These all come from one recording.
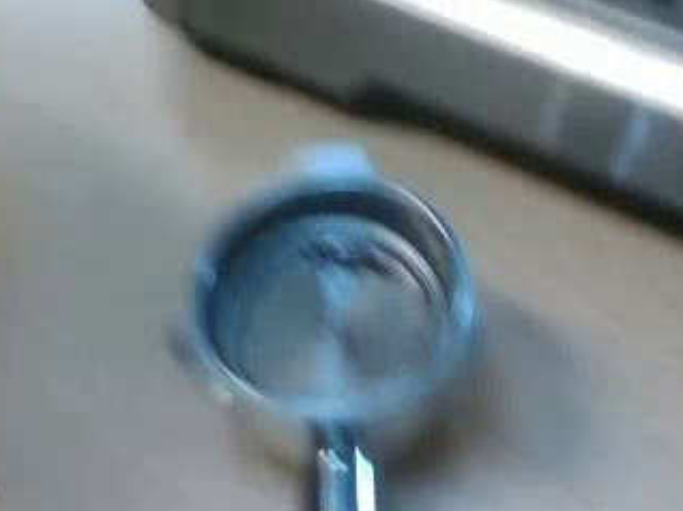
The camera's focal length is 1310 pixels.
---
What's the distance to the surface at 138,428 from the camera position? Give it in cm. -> 32.7
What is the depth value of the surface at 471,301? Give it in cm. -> 26.7
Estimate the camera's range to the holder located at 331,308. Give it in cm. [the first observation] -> 28.9
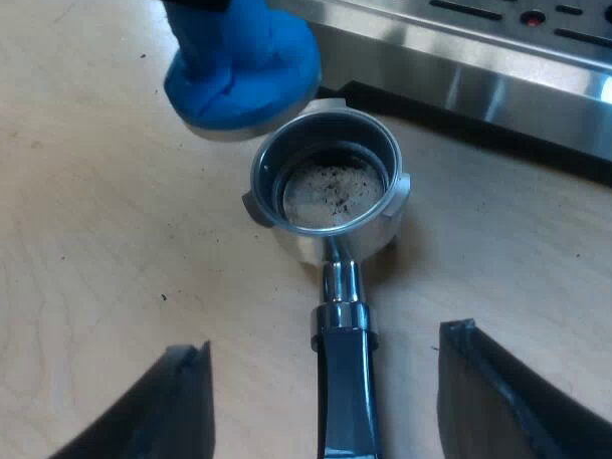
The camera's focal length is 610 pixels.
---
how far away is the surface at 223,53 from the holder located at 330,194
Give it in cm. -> 8.8
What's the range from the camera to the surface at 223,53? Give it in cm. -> 18.4
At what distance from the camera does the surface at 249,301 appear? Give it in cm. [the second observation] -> 28.5
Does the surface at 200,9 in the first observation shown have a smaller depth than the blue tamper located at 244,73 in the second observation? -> No
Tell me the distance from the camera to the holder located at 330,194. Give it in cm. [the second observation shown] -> 25.5
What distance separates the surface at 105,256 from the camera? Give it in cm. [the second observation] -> 31.8
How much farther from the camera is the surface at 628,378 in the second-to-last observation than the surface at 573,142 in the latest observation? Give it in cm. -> 5.6
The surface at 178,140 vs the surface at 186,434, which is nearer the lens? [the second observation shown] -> surface at 186,434
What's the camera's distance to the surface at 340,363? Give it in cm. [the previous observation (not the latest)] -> 28.2
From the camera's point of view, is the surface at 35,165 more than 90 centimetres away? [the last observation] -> No
